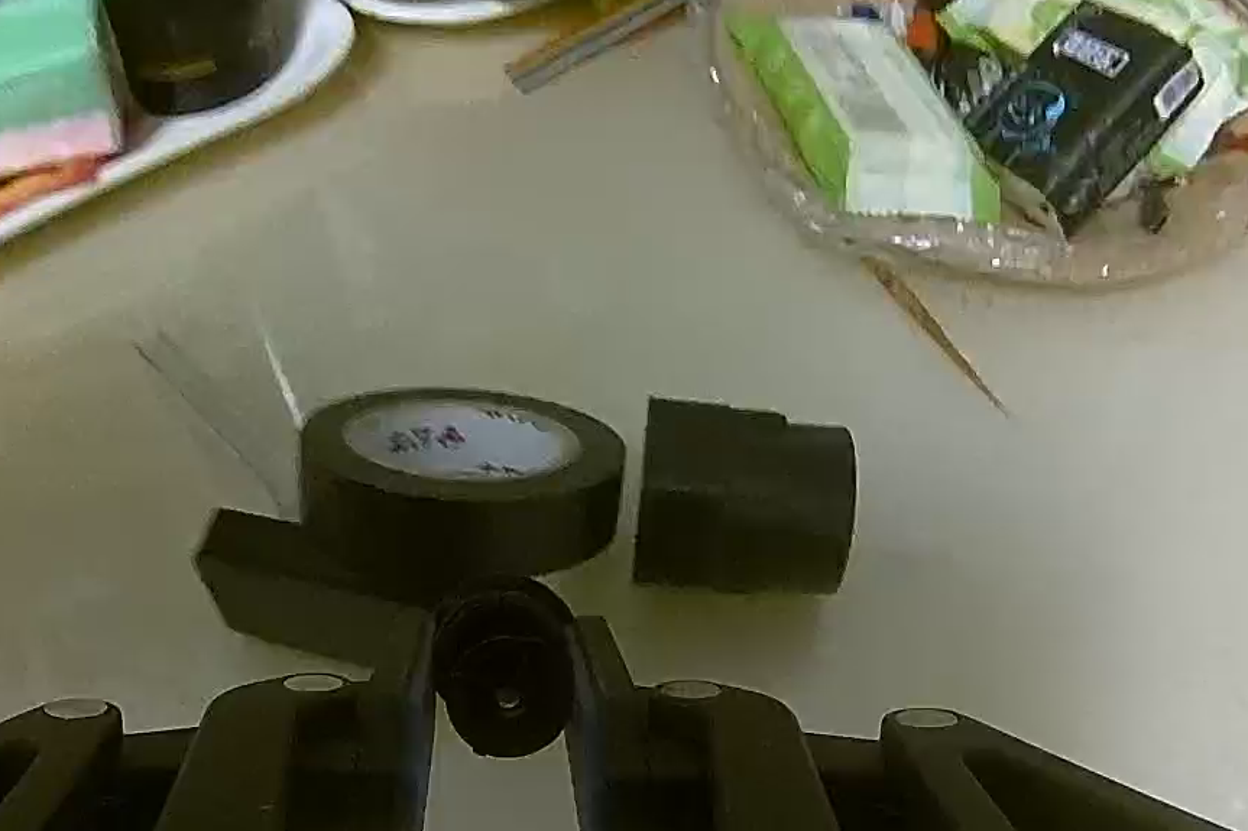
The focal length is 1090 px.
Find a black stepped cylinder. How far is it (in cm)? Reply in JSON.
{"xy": [744, 499], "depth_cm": 22.0}
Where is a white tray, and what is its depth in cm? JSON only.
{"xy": [295, 78], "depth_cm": 39.8}
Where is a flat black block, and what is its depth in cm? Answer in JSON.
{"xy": [282, 580], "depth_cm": 22.8}
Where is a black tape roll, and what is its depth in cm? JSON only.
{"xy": [463, 484], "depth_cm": 21.7}
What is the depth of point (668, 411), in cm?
23.3
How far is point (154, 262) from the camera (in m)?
0.356
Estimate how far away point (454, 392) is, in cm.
26.8
